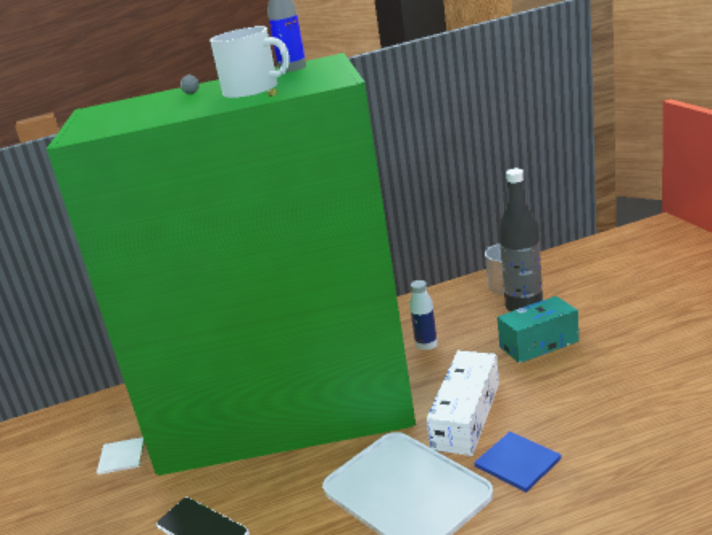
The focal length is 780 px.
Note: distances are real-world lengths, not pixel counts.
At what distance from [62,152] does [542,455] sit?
868 millimetres

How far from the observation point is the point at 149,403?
4.232 ft

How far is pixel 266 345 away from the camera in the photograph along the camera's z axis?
1.273 meters

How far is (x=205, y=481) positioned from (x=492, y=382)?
528mm

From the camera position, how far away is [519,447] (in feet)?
4.243

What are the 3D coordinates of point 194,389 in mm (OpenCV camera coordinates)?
(-271, 204, 1290)

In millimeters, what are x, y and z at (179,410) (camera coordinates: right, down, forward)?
(-299, 242, 1304)

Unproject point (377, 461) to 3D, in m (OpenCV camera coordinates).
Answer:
(0.035, 0.322, 1.314)

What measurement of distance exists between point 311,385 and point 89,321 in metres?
0.804

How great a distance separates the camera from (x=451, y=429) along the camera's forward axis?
1.289 metres

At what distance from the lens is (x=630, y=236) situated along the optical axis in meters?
1.895

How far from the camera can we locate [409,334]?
1653mm

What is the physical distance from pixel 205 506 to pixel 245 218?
48.0cm

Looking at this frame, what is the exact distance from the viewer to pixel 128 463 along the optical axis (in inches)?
54.68

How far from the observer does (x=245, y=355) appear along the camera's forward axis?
50.22 inches

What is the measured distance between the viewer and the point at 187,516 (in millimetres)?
1247
